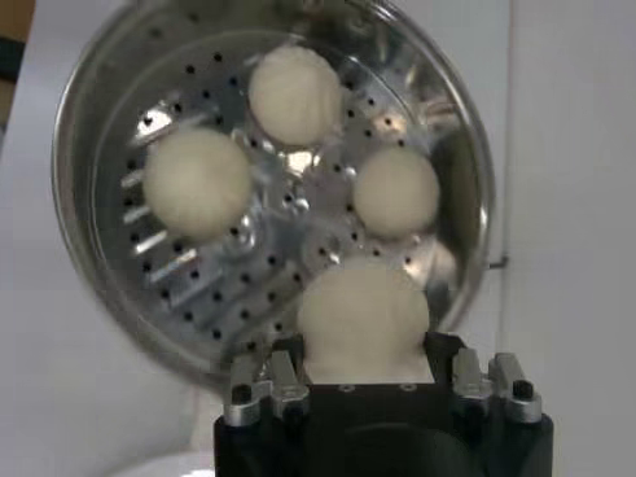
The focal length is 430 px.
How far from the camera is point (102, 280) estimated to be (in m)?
0.27

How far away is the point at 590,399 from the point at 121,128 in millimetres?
512

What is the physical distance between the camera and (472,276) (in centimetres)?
30.4

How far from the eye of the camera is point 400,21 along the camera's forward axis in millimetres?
318

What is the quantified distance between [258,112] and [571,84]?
1.458 feet

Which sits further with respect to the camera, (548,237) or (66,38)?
(548,237)

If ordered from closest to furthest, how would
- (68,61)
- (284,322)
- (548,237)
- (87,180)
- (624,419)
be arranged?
(87,180), (284,322), (624,419), (68,61), (548,237)

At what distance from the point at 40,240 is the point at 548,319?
567 millimetres

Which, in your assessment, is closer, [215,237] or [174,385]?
[215,237]

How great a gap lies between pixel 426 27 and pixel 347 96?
1.017ft

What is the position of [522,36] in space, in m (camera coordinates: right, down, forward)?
(0.315, -0.309, 0.636)

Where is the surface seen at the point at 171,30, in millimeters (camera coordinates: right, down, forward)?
(-104, -148, 313)

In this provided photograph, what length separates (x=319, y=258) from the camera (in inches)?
13.77

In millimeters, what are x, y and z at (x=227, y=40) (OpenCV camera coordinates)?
(-73, -159, 352)

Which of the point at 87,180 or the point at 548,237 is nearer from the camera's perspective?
the point at 87,180

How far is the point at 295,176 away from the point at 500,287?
362 millimetres

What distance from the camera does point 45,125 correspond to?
45.2 cm

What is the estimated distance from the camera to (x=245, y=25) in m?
0.35

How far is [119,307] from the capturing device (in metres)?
0.27

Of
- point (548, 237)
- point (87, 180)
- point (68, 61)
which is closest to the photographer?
point (87, 180)

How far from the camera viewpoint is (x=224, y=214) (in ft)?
0.97

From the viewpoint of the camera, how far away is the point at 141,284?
30.8 centimetres

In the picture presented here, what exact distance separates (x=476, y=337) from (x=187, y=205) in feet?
1.37
